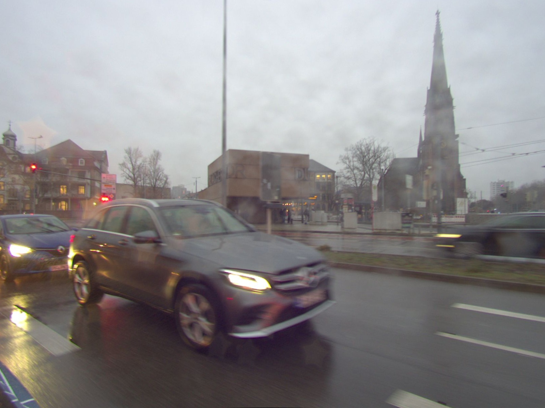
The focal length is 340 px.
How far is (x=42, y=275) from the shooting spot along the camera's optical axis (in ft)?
25.8

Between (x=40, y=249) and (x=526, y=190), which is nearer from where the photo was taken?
(x=40, y=249)

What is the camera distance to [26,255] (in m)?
7.14

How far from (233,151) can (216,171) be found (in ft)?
21.3

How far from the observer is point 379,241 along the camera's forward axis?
21.8 meters

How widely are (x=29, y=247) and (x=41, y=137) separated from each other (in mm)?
53600

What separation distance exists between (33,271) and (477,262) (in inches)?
418

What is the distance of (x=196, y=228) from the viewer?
546cm

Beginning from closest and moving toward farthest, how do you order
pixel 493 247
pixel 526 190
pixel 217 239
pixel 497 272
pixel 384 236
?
pixel 217 239 < pixel 497 272 < pixel 493 247 < pixel 384 236 < pixel 526 190

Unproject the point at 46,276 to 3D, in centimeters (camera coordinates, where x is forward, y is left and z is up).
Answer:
(740, 495, -155)

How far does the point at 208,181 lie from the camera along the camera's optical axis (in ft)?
150

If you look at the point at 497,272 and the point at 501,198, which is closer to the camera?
the point at 497,272

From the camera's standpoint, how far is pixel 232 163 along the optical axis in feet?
113

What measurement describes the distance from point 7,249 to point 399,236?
17253 mm

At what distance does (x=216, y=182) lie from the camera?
40.6 meters

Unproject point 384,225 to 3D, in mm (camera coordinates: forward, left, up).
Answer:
(21670, -7138, -1346)

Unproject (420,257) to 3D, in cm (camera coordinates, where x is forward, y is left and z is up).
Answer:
(1005, -434, -153)

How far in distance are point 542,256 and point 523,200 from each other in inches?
868

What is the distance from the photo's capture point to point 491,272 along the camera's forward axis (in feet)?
23.5

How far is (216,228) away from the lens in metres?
5.38

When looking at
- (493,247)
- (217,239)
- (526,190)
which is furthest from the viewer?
(526,190)

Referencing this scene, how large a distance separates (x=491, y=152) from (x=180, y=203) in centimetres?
3061

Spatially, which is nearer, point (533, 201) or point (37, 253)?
point (37, 253)
